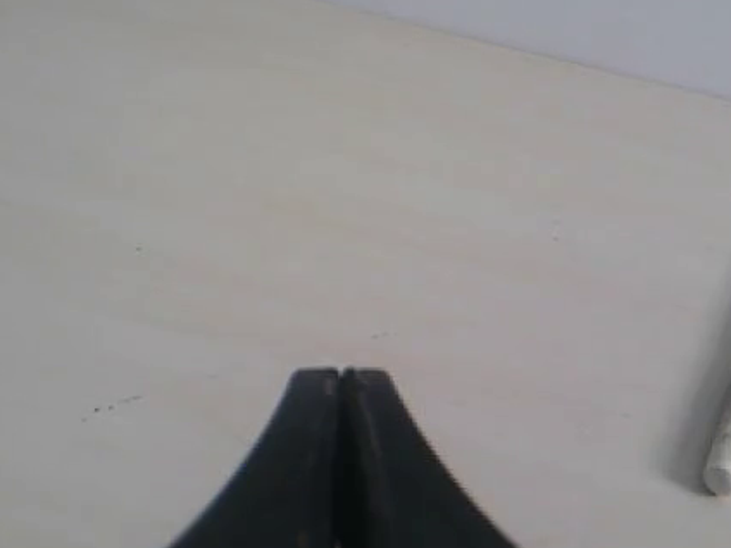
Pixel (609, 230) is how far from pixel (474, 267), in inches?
Roughly 4 inches in a straight line.

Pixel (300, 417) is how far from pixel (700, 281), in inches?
Roughly 16 inches in a straight line.

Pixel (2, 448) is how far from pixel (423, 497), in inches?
Roughly 10 inches in a straight line.

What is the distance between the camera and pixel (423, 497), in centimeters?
That's 9 centimeters.

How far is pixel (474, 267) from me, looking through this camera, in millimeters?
I'd say 436 millimeters.

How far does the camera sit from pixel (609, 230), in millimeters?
It's about 488 millimeters away.

